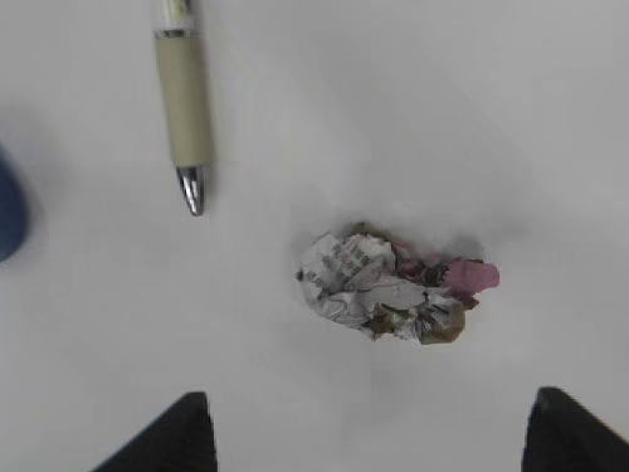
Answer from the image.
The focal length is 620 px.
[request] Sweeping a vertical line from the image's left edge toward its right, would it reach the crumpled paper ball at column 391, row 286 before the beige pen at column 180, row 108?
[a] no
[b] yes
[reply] a
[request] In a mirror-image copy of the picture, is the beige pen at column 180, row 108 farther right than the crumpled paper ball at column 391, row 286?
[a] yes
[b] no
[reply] a
